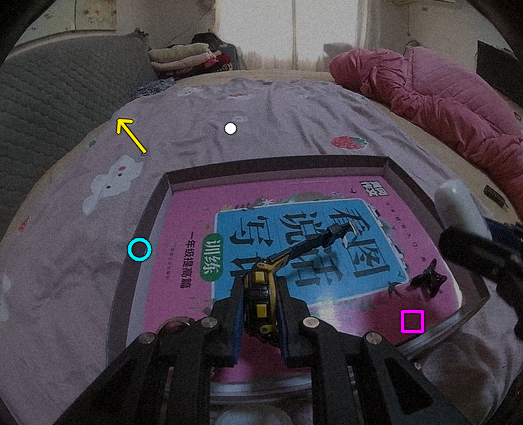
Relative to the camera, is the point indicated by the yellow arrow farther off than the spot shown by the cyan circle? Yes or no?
yes
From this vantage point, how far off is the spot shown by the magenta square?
about 11.3 cm
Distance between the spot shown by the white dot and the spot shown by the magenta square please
about 41.3 cm
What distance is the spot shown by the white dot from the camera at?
about 38.5 cm
